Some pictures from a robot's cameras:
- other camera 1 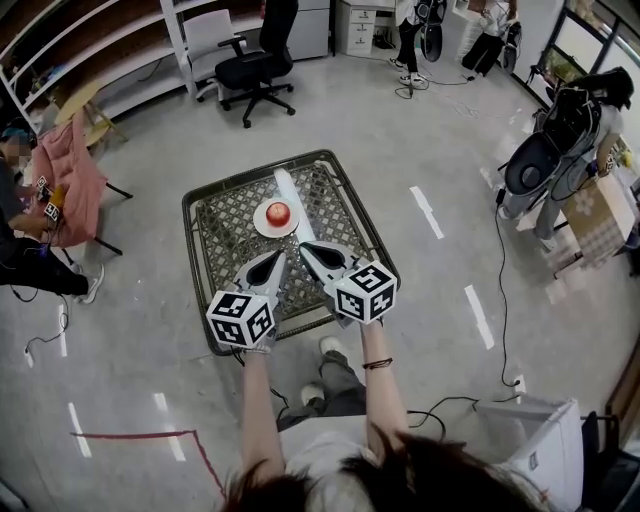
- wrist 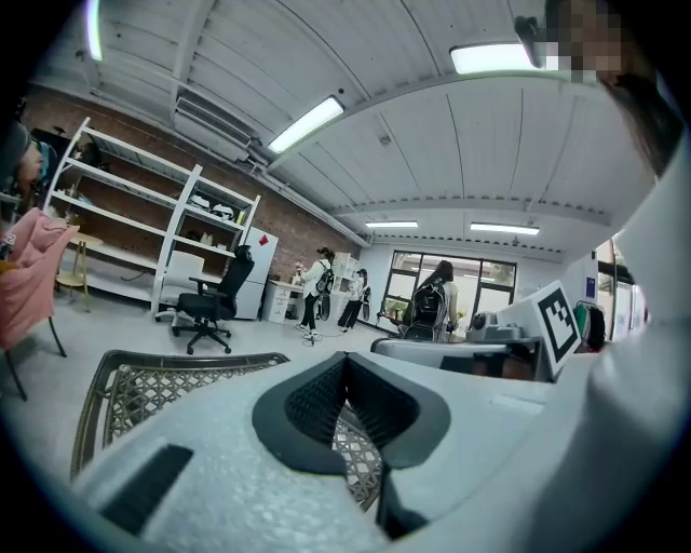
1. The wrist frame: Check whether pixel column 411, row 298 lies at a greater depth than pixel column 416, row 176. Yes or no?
Yes.
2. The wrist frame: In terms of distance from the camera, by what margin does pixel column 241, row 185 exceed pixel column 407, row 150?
Something like 0.73m.
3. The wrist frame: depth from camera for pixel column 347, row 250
Around 5.34m.
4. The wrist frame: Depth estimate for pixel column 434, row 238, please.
That's 4.32m.
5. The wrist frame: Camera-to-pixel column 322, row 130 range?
I'd estimate 1.60m.
